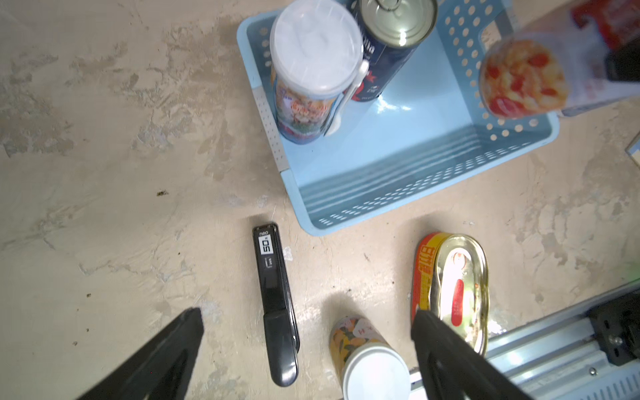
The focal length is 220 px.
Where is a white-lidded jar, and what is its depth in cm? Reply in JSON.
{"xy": [316, 39], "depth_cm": 15.2}
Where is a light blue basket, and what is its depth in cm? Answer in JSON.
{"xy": [414, 140], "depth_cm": 31.0}
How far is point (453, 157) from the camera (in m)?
0.314
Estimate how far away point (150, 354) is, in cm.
6.9
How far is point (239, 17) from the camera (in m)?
0.302
